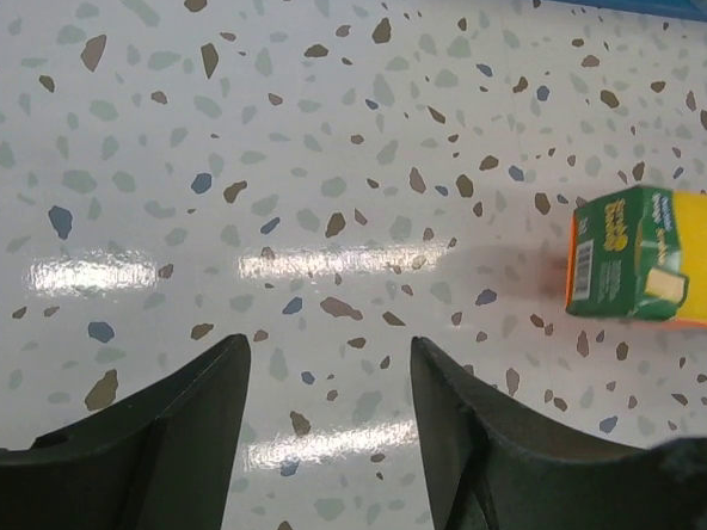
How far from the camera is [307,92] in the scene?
0.342m

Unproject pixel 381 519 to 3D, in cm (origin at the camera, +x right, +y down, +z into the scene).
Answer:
(1.9, 17.3, 31.2)

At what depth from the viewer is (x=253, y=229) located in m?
0.318

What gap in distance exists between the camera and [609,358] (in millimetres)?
378

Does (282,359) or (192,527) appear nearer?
(192,527)

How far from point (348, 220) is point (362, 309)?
0.213 ft

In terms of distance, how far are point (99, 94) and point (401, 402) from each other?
291mm

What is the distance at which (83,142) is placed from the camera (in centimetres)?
29.7

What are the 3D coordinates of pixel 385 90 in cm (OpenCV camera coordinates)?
(2.4, -13.5, 36.0)

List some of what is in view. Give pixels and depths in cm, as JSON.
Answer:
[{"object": "pack", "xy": [645, 257], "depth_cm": 24.2}]

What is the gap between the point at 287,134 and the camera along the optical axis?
1.095ft

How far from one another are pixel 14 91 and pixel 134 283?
0.143 meters

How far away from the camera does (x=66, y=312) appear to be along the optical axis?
28.1 cm

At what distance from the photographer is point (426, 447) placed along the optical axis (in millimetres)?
121

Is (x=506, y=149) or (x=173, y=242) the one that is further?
(x=506, y=149)

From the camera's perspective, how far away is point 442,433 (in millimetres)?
101

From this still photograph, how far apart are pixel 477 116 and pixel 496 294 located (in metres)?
0.145

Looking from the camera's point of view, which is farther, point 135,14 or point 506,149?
point 506,149
